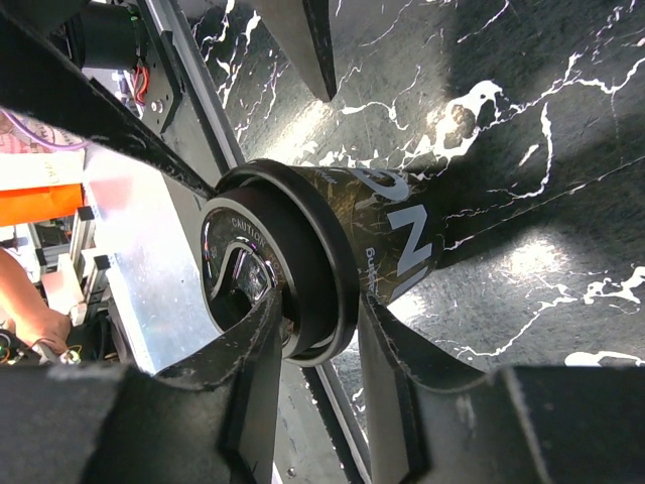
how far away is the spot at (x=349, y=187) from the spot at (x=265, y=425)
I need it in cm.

around 10cm

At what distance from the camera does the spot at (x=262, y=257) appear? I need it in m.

around 0.15m

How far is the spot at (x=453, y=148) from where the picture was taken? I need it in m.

around 0.20m

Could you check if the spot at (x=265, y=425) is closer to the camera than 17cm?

yep

